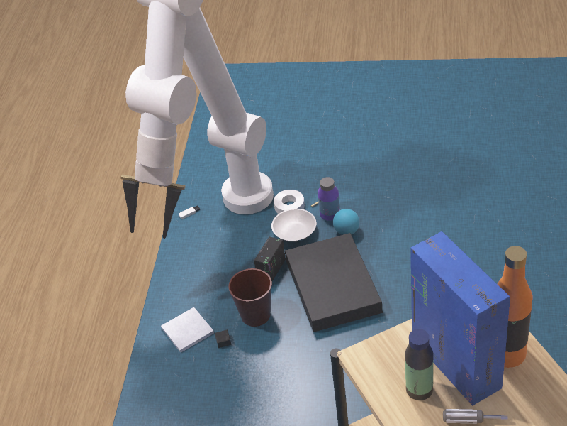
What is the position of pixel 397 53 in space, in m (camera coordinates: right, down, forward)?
(0.414, -0.579, 3.628)

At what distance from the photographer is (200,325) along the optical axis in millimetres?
1988

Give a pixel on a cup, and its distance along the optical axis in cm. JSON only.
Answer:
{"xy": [251, 290], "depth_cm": 199.9}

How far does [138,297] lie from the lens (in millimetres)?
2907

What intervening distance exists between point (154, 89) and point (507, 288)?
0.70 m

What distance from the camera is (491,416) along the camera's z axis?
1.50 metres

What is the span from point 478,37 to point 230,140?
1.83 metres

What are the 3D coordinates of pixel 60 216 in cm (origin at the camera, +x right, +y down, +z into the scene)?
(-71.2, 1.2, 318.8)

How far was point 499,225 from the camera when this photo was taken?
2.11 m

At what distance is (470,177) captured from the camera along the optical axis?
2226mm

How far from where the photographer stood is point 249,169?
2.15 meters

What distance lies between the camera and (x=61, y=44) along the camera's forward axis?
12.771 ft

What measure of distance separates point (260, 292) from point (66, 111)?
1819 millimetres

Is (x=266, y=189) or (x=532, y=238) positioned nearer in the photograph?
(x=532, y=238)

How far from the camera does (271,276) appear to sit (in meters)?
2.05

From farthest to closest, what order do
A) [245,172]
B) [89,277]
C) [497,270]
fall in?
[89,277]
[245,172]
[497,270]

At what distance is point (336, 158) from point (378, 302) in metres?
0.48

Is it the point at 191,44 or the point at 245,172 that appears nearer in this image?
the point at 191,44
